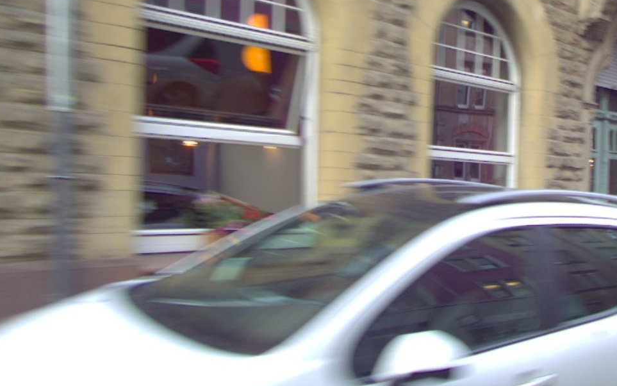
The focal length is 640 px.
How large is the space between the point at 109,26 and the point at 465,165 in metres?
5.50

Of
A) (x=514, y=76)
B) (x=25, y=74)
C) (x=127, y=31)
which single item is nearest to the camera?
(x=25, y=74)

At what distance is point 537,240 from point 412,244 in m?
0.65

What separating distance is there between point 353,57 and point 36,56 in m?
2.87

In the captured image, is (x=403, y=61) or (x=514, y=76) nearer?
(x=403, y=61)

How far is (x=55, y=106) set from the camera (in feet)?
16.9

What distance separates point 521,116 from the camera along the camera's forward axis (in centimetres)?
830

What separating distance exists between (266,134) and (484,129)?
3.54m

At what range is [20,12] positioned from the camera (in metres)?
5.01

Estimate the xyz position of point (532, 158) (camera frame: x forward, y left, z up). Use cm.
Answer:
(821, -302, 46)

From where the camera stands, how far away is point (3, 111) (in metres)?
4.95

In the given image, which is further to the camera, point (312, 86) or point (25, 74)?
point (312, 86)

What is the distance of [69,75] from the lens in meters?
5.07

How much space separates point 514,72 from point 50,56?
225 inches

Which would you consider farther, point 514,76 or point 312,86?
point 514,76

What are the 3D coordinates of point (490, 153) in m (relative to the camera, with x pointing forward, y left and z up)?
(8.15, -2.41, 0.50)

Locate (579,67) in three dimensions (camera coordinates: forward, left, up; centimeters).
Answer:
(855, -384, 173)

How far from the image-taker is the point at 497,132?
870 cm

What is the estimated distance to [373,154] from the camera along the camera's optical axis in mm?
6676

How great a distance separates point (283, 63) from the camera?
6.95m

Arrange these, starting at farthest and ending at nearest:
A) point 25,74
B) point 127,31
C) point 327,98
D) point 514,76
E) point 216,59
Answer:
point 216,59, point 514,76, point 327,98, point 127,31, point 25,74

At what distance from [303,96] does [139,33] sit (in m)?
1.93

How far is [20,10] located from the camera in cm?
502
